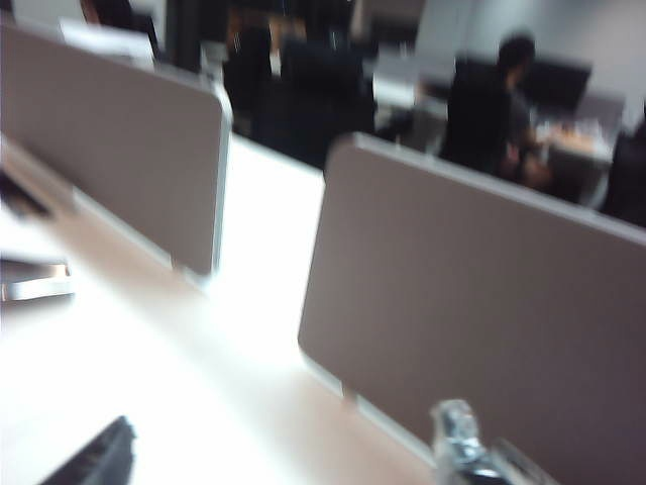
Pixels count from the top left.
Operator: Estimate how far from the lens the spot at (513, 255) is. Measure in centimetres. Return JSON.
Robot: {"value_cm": 40.7}
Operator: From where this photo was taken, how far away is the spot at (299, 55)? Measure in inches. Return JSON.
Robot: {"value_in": 65.2}
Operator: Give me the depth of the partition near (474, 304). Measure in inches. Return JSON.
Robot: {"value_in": 17.5}
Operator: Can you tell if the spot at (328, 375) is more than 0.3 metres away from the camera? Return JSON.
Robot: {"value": true}
